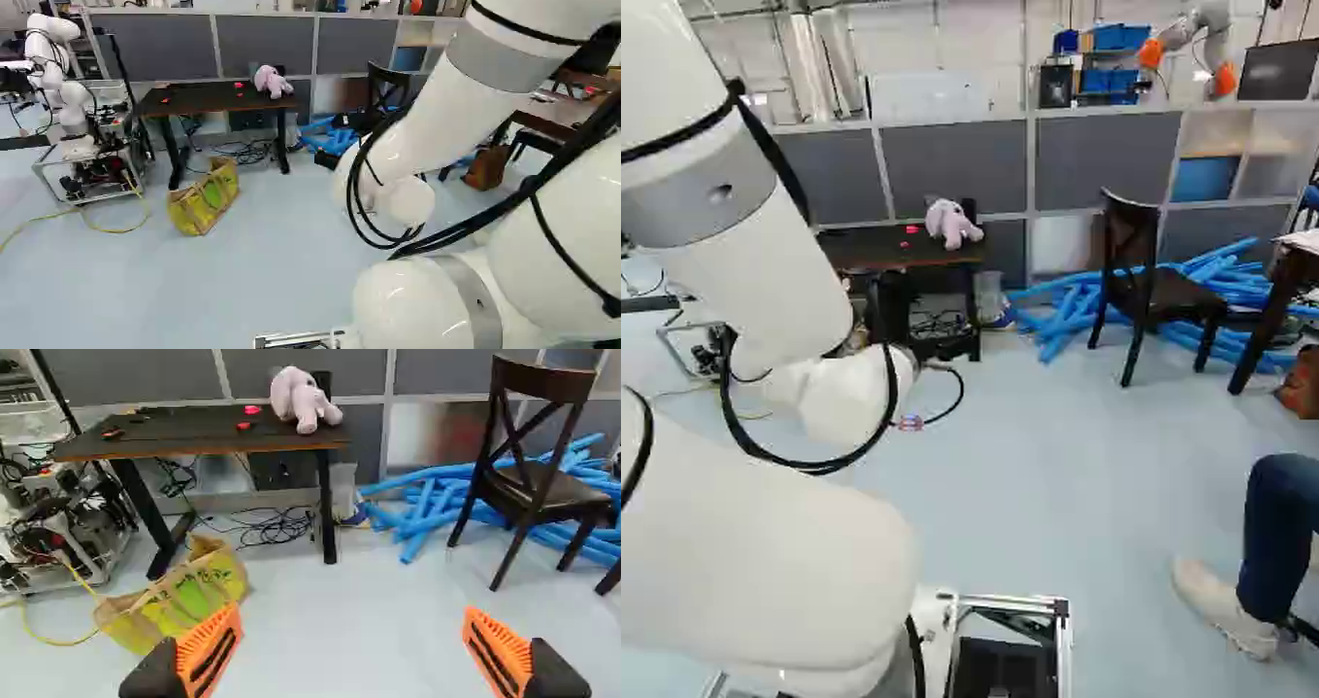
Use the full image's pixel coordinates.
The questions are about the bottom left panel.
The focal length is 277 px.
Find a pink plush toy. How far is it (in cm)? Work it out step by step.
Position in the image: (304, 400)
Edge pixels: (275, 373), (317, 424)
Size in pixels = √((317 - 275)² + (424 - 373)²) = 66 px
Real size ≈ 26.3 cm
Distance = focal length × real size / size in pixels = 277 × 26.3 / 66 = 110.4 cm
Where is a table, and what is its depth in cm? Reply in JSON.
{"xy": [192, 440], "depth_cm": 102.7}
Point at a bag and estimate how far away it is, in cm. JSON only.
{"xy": [169, 608], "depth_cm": 99.3}
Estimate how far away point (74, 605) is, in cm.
123.8
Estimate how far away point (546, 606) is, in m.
1.248
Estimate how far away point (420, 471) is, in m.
1.751
